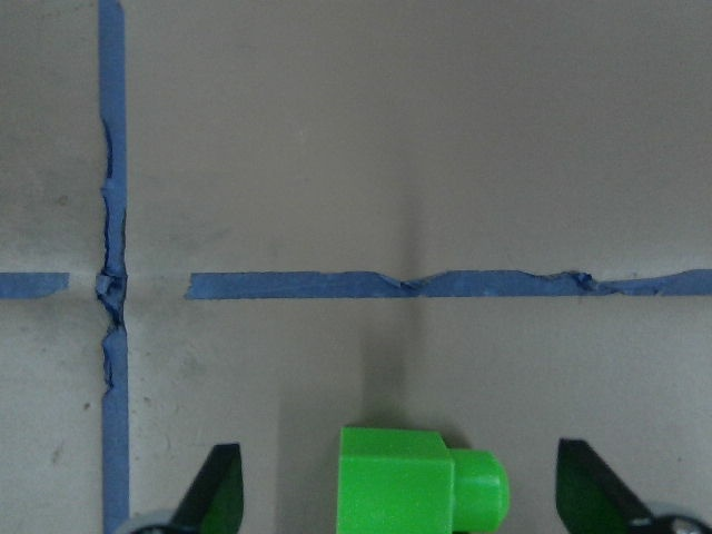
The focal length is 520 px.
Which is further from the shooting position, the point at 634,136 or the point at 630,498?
the point at 634,136

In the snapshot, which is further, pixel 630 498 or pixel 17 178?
pixel 17 178

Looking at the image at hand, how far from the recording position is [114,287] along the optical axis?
0.198 metres

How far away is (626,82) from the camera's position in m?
0.199

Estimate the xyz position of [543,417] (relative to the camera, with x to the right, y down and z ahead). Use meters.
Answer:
(0.071, 0.058, 0.199)

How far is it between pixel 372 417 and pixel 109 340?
0.345 ft

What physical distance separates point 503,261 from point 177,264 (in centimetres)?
12.5

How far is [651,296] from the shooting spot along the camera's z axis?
199 millimetres

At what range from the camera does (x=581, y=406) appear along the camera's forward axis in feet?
0.653

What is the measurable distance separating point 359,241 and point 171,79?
0.313 ft

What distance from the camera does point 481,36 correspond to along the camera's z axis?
199 mm

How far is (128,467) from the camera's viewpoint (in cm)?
19.9

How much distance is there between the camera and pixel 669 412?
0.654 feet

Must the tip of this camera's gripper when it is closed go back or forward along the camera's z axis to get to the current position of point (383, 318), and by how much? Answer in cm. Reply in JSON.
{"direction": "forward", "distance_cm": 3.9}

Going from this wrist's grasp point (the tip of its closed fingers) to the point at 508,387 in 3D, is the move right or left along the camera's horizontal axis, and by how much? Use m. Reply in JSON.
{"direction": "right", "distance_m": 0.046}

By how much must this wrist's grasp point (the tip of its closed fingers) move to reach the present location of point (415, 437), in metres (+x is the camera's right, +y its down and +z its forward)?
(0.009, 0.005, 0.029)

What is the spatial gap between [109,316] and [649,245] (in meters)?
0.209

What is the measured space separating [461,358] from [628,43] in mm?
138

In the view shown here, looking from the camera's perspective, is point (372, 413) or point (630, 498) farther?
point (372, 413)

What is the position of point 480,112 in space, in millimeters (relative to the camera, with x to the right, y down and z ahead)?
(47, -59, 199)

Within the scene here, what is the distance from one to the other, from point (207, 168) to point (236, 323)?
0.198 feet

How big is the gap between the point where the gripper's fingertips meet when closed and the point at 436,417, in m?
0.043

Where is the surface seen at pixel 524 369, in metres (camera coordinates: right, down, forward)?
(0.064, 0.040, 0.199)

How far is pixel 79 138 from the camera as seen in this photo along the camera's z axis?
19.9 centimetres

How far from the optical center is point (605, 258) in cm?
19.9
